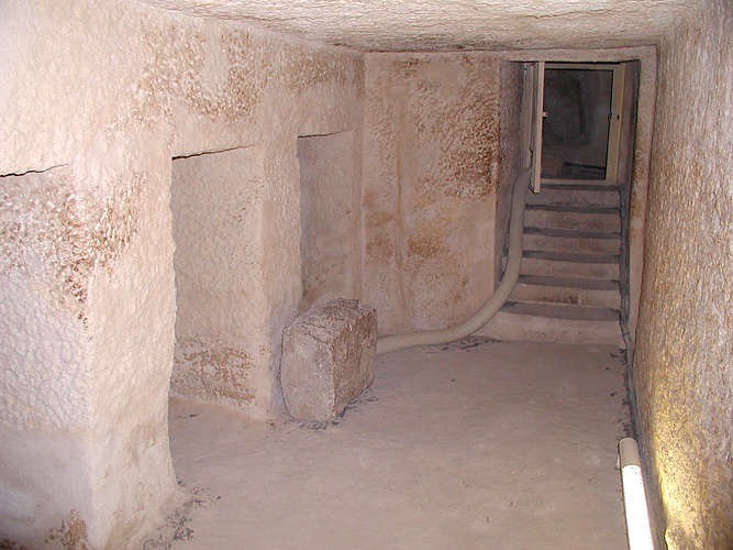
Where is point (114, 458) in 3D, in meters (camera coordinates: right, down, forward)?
(-1.02, 0.74, 2.97)

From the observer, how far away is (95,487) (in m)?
2.86

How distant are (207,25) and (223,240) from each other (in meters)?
1.23

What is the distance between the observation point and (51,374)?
9.07 feet

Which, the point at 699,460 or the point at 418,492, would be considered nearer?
the point at 699,460

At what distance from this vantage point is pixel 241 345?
167 inches

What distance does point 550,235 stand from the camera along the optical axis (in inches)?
272

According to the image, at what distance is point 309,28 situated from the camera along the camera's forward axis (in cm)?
358

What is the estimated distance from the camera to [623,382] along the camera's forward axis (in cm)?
515

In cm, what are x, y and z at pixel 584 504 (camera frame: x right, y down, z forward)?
(105, 111, 357)

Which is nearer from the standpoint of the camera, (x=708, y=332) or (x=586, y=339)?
(x=708, y=332)

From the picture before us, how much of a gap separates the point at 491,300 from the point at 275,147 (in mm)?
2656

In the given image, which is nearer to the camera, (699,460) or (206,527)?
(699,460)

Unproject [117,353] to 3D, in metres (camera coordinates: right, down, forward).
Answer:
(-0.98, 0.31, 2.90)

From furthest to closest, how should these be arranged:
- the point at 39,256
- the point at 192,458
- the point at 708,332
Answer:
the point at 192,458 > the point at 39,256 > the point at 708,332

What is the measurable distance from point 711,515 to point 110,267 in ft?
7.16

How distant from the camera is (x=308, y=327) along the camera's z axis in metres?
4.31

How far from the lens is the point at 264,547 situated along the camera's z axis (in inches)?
127

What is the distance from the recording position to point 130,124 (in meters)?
2.85

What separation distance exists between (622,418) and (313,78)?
2835 mm

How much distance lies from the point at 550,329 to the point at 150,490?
3.73 metres

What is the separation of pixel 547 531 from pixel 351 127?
320cm

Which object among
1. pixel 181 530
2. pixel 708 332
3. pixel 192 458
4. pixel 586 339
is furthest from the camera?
pixel 586 339
